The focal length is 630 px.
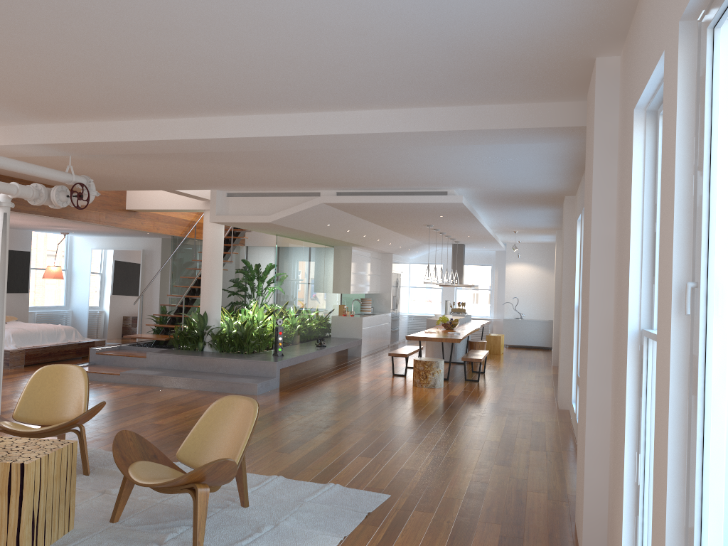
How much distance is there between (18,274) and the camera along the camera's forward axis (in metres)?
12.6

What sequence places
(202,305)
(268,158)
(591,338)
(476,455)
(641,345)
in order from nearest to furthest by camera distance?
(641,345) → (591,338) → (476,455) → (268,158) → (202,305)

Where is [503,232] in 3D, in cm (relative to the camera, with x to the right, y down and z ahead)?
(301, -87, 1360)

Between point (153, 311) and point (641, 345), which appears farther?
point (153, 311)

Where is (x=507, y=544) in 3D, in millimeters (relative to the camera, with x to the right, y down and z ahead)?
(839, 1593, 3693)

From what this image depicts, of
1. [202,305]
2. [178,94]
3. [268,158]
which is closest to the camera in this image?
[178,94]

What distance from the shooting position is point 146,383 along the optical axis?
28.4 feet

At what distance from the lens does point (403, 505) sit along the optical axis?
4291 mm

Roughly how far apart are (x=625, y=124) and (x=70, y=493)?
3664mm

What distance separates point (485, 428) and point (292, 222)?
12.6 feet

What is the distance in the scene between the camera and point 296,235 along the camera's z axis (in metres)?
10.5

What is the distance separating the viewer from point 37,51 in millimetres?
3705

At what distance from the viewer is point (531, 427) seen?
686 cm

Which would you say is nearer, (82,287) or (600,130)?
(600,130)

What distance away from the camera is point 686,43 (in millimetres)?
1911

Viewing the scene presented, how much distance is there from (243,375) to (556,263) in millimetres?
6854

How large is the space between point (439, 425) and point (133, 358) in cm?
501

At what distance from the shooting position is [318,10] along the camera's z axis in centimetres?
301

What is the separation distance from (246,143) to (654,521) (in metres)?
4.15

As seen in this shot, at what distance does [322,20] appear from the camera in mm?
3123

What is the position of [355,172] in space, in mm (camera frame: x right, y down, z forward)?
(-96, -1092, 6843)

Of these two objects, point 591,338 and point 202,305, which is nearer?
point 591,338

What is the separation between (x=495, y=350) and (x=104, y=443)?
10.2 m
